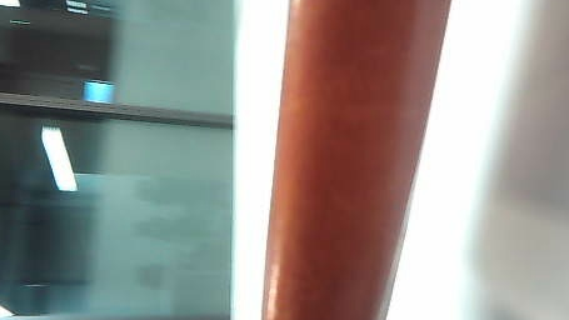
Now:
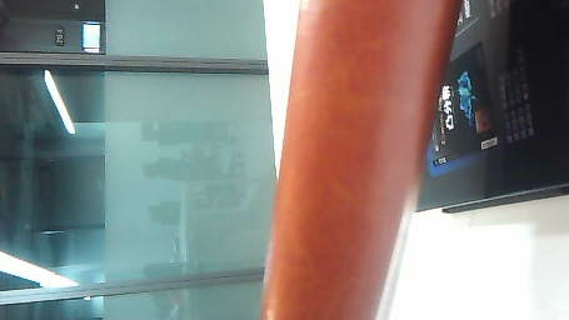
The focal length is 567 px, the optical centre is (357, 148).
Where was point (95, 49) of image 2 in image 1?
[100, 101]
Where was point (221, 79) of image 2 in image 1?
[217, 132]
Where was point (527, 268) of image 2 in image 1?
hidden
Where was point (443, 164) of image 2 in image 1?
hidden
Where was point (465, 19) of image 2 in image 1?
out of view
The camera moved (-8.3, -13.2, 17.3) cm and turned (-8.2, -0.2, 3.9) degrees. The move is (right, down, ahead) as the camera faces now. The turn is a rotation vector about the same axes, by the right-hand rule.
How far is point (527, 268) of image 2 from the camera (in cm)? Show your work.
Same point in image 1: hidden, so can't triangulate
Depth ≈ 23.8 cm
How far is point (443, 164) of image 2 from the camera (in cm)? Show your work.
Same point in image 1: hidden, so can't triangulate
Depth ≈ 25.6 cm
